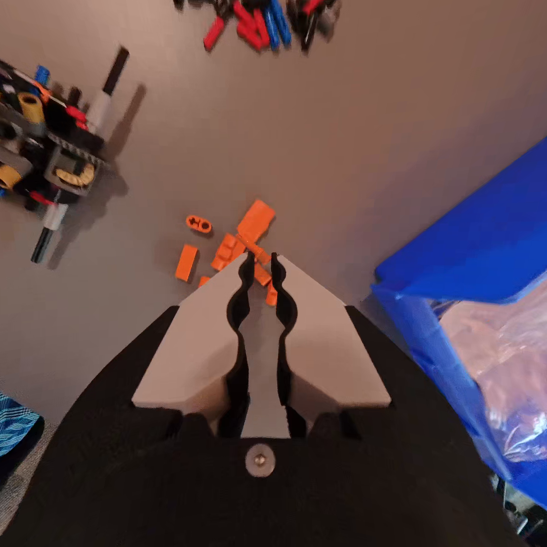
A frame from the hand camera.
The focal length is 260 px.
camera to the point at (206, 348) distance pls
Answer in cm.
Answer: 7.6 cm.
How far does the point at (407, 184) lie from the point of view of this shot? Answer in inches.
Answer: 7.5 in.
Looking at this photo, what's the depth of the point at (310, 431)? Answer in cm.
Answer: 5.7 cm.
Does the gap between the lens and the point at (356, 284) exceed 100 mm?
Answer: Yes.
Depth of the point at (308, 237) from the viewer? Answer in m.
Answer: 0.186 m.
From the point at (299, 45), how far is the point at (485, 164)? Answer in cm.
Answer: 15.6 cm.
